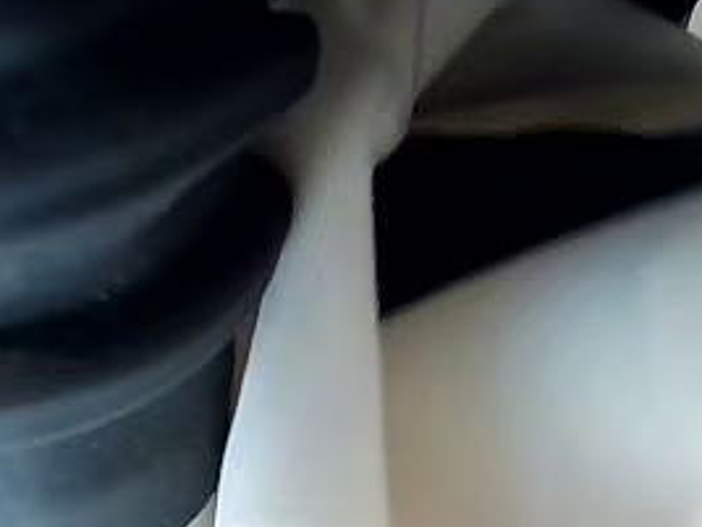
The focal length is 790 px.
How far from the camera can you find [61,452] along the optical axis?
0.063 m

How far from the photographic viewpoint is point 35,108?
5.1 cm

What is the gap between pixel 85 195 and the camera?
5.2 centimetres

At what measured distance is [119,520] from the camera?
69 millimetres

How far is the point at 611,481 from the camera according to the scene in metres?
0.080

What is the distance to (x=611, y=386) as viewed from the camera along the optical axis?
8.0 cm

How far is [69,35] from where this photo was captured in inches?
2.08

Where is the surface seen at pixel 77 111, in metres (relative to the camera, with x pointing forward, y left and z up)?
(0.051, 0.018, 0.010)

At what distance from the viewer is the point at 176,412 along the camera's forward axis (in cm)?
6.5

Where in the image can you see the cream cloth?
[328,321]
